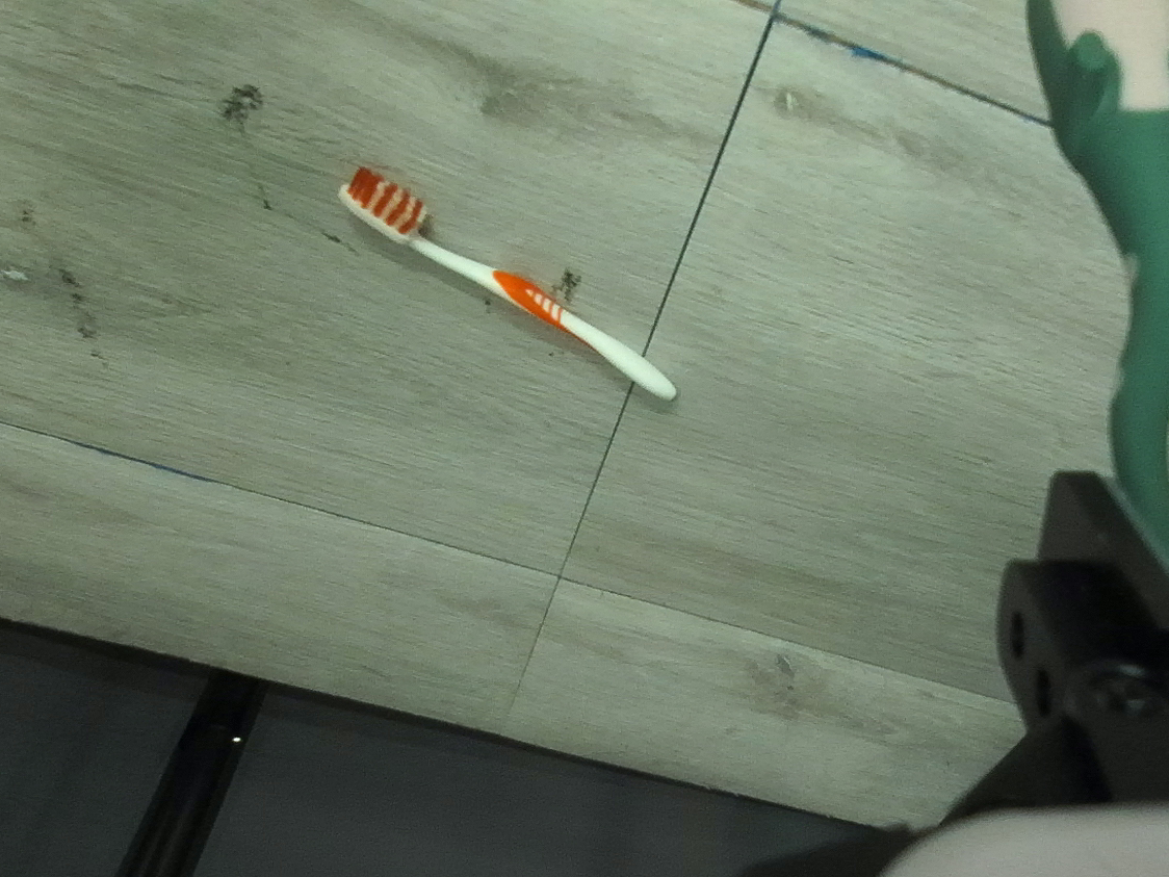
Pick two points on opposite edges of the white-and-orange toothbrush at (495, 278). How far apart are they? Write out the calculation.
Physical size ≈ 15.6 cm
Opposite edges: (349, 181), (674, 397)
Apparent size = √((674 − 349)² + (397 − 181)²) = 390 px
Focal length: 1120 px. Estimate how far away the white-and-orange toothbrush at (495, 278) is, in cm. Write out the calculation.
Distance from the camera = focal length × physical size ÷ apparent size = 1120 × 15.6 ÷ 390 = 44.8 cm
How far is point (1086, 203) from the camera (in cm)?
42.8
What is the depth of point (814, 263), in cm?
45.3
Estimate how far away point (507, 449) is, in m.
0.535
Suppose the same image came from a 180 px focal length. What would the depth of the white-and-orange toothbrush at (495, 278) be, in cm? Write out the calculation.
Distance from the camera = focal length × physical size ÷ apparent size = 180 × 15.6 ÷ 390 = 7.2 cm
